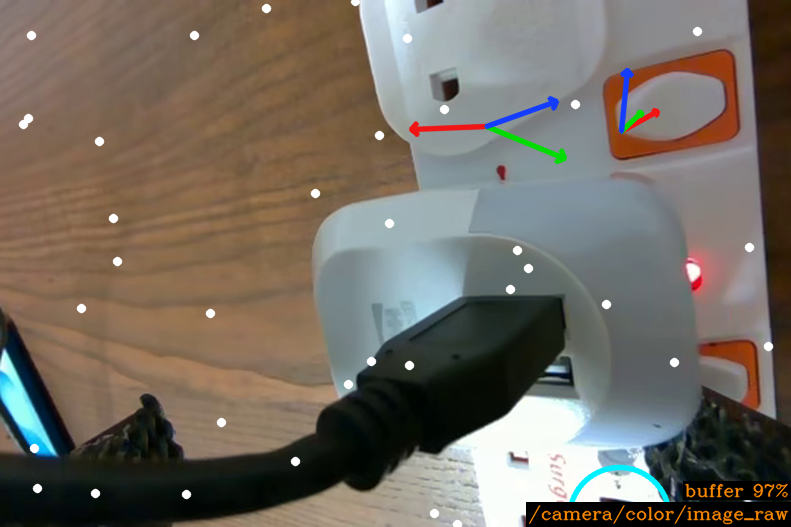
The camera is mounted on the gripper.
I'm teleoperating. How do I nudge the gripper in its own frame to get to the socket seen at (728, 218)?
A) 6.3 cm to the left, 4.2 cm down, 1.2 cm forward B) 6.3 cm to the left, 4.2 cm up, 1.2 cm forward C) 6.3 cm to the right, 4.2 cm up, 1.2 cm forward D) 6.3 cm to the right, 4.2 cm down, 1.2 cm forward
C
